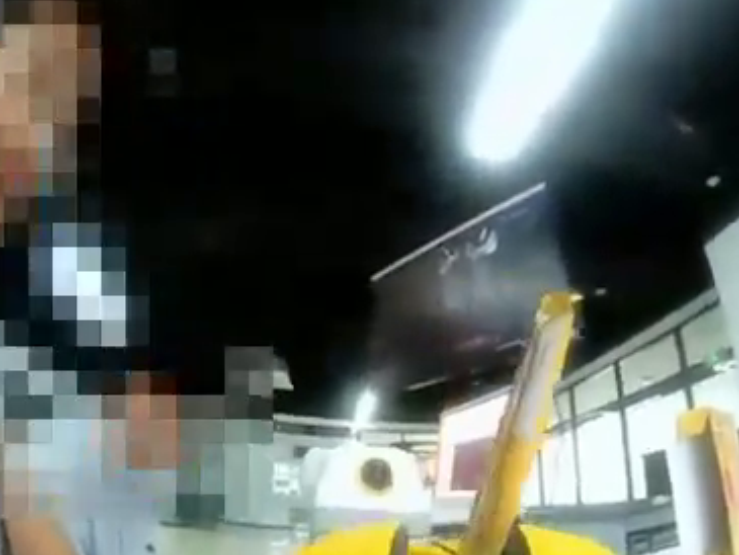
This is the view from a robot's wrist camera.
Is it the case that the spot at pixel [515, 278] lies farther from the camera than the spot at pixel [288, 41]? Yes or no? No.
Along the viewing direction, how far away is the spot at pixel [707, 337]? 2.75 m.
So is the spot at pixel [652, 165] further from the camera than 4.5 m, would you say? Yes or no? No.
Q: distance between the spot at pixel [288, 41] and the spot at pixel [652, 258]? 2.91 m.
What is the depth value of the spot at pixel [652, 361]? 3.35 m.
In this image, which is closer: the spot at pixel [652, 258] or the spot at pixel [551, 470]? The spot at pixel [652, 258].
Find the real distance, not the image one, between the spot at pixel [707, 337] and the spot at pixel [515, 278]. 3.21 m.
